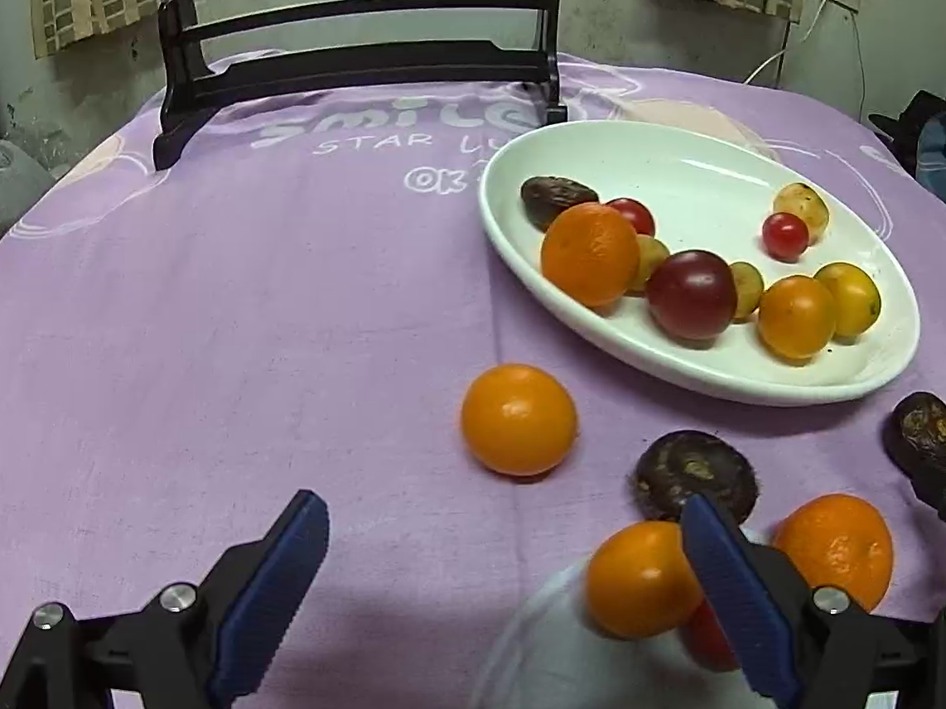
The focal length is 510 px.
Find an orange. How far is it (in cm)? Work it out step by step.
Pixel: (518, 419)
Edges: (464, 396), (571, 445)
Apparent size = √((571 - 464)² + (445 - 396)²) = 118 px
Real size ≈ 3.8 cm
Distance from the camera = focal length × real size / apparent size = 510 × 3.8 / 118 = 16.4 cm
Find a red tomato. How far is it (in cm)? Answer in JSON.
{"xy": [785, 236], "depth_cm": 25.9}
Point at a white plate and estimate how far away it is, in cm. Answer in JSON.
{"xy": [707, 191], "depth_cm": 31.7}
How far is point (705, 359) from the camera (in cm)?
20.9
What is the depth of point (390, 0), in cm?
34.1
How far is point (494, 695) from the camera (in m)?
0.122
